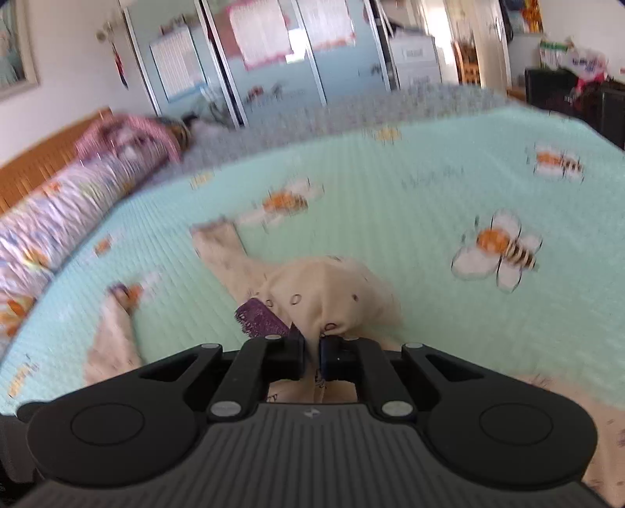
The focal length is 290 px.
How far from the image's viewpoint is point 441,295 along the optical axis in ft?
0.893

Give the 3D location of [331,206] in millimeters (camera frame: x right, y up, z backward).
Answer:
(25, 83, -476)

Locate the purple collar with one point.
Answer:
[260,319]

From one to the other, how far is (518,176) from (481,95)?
2.593 ft

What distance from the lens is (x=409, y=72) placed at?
1840 millimetres

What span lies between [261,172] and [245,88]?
5.757 ft

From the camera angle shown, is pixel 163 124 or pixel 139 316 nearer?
pixel 139 316

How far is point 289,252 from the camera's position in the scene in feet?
1.328

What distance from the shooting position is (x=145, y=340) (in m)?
0.338

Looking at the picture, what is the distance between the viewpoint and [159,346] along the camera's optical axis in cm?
32.3

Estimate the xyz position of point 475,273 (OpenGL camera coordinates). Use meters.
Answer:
(0.171, -0.018, -0.279)

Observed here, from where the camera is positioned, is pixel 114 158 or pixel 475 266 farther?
pixel 114 158

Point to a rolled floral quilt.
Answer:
[59,210]

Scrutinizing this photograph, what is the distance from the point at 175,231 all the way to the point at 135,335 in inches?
11.75

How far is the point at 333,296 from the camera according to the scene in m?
0.124

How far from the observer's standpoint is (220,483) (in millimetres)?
35

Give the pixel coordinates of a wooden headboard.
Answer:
[35, 171]

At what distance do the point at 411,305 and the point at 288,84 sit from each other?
2.231 meters

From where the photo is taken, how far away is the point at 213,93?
79.33 inches

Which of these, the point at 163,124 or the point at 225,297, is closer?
the point at 225,297
